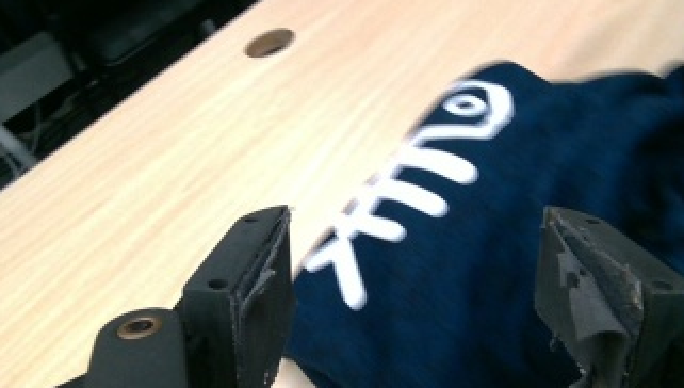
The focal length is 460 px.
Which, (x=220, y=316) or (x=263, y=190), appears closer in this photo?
(x=220, y=316)

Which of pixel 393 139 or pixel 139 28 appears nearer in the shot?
pixel 393 139

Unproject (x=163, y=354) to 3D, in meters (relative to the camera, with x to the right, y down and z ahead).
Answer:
(-0.024, 0.021, 0.062)

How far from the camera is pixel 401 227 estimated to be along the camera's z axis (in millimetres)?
194

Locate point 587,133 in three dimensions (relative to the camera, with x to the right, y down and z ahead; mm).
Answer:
(107, -27, 196)

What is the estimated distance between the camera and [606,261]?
7.6 centimetres

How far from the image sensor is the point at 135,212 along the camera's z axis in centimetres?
33.5

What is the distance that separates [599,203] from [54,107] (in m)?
1.975

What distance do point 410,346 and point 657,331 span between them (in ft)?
0.370

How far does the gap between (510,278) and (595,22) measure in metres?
0.265

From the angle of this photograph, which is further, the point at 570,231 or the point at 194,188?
the point at 194,188

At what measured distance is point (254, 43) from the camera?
47.0 centimetres

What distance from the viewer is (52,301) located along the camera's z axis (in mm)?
296

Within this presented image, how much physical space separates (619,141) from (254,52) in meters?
0.355

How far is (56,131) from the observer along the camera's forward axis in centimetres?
179.4

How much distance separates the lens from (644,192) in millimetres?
178

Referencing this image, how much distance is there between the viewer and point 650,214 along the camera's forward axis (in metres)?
0.174

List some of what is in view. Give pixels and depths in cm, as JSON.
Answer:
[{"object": "cloth", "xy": [520, 282], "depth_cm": 17.1}]
